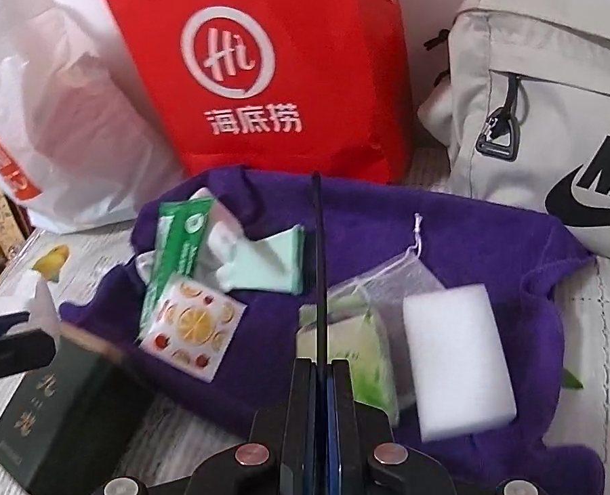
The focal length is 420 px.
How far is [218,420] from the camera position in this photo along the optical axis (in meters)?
0.243

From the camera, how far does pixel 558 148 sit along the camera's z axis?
0.245 metres

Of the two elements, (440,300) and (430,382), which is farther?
(440,300)

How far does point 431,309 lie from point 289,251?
0.141m

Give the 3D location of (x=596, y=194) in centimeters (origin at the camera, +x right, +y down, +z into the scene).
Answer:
(20.3, -3.9, 23.8)

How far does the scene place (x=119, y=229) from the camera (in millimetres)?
453

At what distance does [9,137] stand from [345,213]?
341 mm

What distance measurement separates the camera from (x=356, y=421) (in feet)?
0.301

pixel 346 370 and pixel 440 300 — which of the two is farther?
pixel 440 300

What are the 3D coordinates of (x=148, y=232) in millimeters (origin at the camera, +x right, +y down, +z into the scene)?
(-141, -14, 359)

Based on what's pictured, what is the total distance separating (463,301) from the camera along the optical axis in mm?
222

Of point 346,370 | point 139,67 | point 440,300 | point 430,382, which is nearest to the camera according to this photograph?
point 346,370

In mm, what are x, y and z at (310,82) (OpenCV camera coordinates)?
(3, -127, 304)

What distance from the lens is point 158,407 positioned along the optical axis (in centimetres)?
27.8

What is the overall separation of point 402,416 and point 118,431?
190 millimetres

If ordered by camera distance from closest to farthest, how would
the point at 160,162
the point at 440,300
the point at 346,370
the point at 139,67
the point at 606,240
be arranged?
the point at 346,370 < the point at 440,300 < the point at 606,240 < the point at 139,67 < the point at 160,162

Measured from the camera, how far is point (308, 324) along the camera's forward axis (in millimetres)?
264

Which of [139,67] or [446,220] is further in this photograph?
[139,67]

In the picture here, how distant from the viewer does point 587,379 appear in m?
0.211

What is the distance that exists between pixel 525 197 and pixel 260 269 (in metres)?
0.210

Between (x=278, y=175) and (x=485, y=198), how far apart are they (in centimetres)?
18.2

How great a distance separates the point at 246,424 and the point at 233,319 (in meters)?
0.099

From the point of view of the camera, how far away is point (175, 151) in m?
0.453
